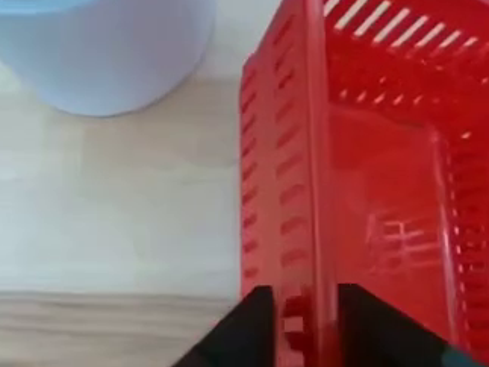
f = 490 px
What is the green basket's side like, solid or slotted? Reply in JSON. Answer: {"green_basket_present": false, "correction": "the basket is red", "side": "slotted"}
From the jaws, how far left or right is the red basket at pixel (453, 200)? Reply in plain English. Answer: It comes to 7.0 cm right.
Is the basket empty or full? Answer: It looks empty
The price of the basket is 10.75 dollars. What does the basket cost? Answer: The basket costs 10.75 dollars.
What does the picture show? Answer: A close view of a red plastic basket with slotted sides on a pale wood-look surface, with a light blue round object at the upper left and dark gripper tips at the bottom.
